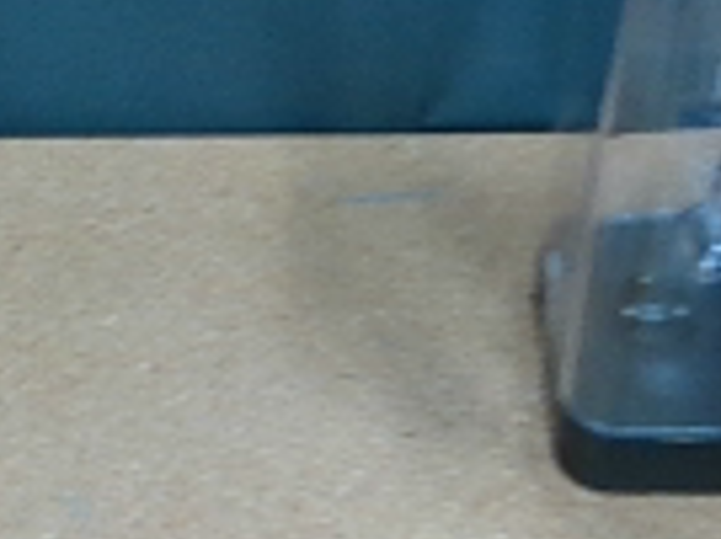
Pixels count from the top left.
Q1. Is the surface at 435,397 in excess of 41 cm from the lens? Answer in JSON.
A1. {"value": true}

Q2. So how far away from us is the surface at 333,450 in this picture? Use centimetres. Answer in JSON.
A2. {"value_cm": 59.8}

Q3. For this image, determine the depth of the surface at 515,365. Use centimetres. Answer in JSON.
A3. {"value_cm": 63.2}

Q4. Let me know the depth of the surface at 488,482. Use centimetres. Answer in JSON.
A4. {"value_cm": 58.9}

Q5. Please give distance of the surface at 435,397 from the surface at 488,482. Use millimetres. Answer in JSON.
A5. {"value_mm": 45}

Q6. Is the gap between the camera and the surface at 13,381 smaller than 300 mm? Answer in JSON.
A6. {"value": false}

